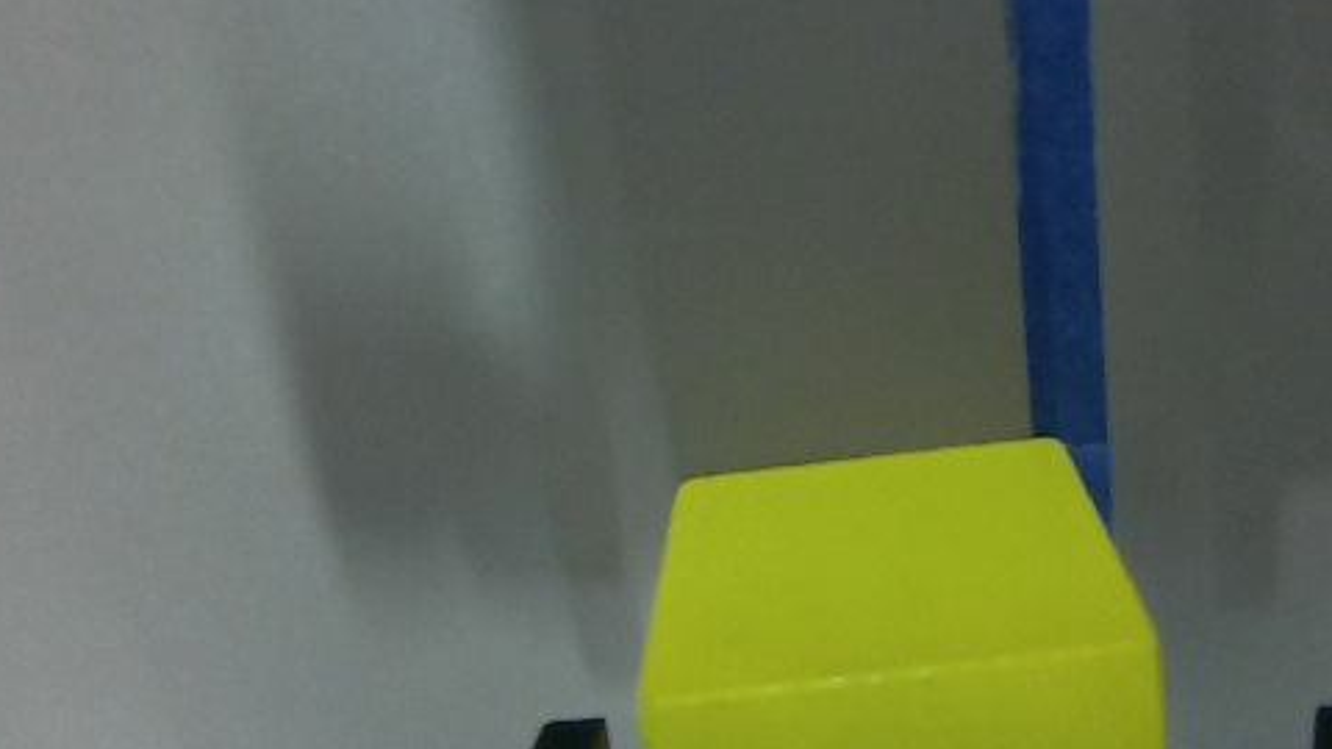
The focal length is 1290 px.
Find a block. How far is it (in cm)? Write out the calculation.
Location: (900, 689)
Edges: (641, 711), (1157, 695)
Size in the image = sqrt((1157 - 641)^2 + (711 - 695)^2) = 516 px
Real size ≈ 4.9 cm
Distance from the camera = focal length * real size / size in the image = 1290 * 4.9 / 516 = 12.3 cm
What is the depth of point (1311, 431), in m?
0.170
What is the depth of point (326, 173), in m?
0.153
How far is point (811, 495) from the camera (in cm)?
15.9
